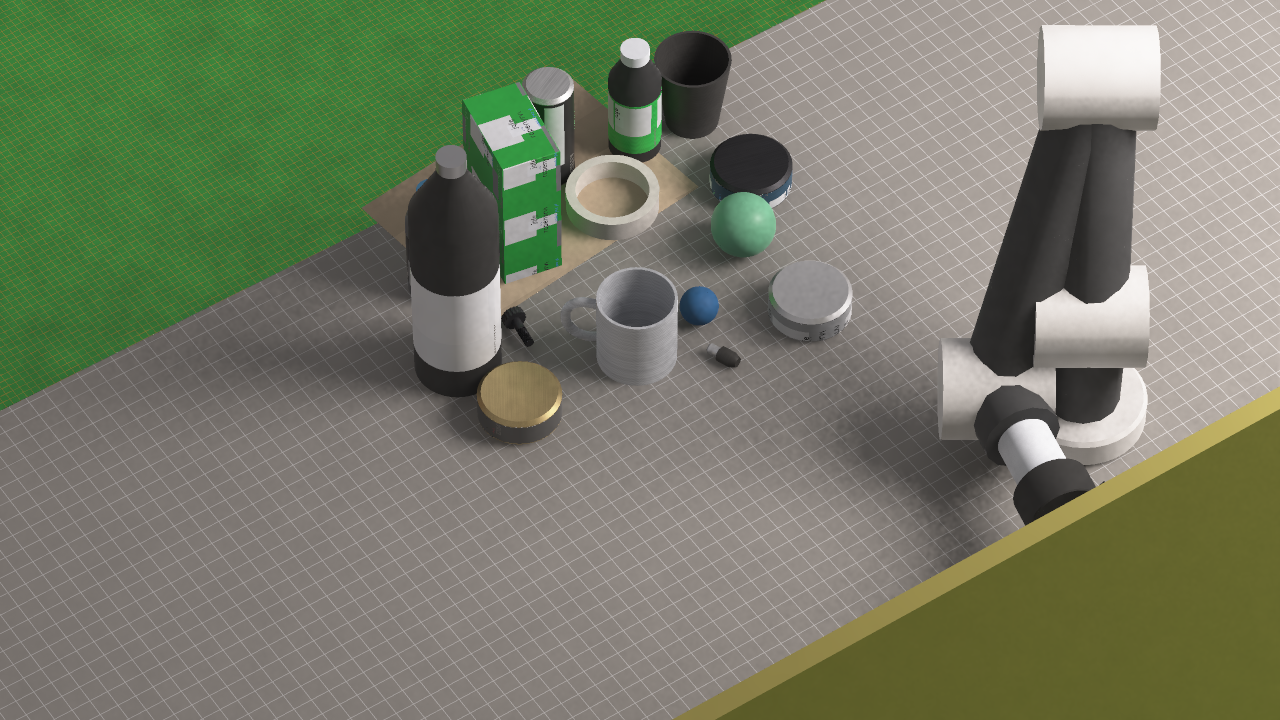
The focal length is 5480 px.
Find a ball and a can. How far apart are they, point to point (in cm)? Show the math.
Ball: pixel (743, 224), depth ~ 554.8 cm
Can: pixel (751, 168), depth ~ 562.8 cm
Gap across the image ~ 6.0 cm
Depth gap = 562.8 - 554.8 = 8.0 cm
Straight-line distance = sqrt(gap across the image**2 + depth gap**2) = sqrt(6.0**2 + 8.0**2) = 10.0 cm
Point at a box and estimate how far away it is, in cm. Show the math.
Position in the image: (517, 177)
Edges: (489, 189), (560, 168)
Span in pixels = sqrt((560 - 489)**2 + (189 - 168)**2) = 74 px
Real span ~ 7.4 cm
Depth = focal length * real span / span in pixels = 5480 * 7.4 / 74 = 548.0 cm
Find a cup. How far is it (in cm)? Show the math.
Position in the image: (693, 81)
Edges: (693, 31), (693, 138)
Span in pixels = 138 - 31 = 107 px
Real span ~ 11.1 cm
Depth = focal length * real span / span in pixels = 5480 * 11.1 / 107 = 568.5 cm
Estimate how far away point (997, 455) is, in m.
5.341
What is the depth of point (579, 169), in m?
5.641
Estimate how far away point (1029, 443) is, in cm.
529.3
